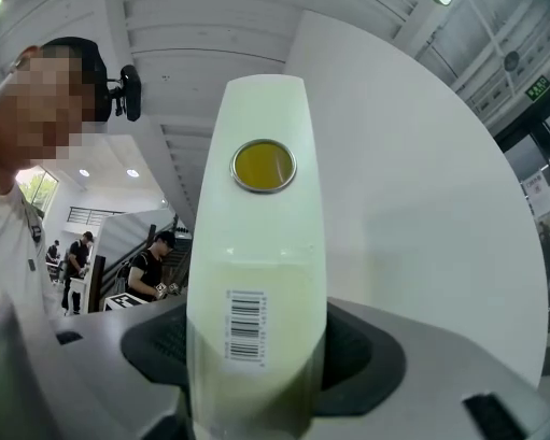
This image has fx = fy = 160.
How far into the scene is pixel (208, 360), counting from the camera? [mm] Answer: 70
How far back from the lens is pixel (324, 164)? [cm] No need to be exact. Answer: 47
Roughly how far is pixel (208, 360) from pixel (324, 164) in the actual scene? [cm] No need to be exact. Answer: 51
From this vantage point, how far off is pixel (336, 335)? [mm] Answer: 78
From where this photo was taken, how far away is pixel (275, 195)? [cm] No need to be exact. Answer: 10
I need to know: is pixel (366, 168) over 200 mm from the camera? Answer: Yes
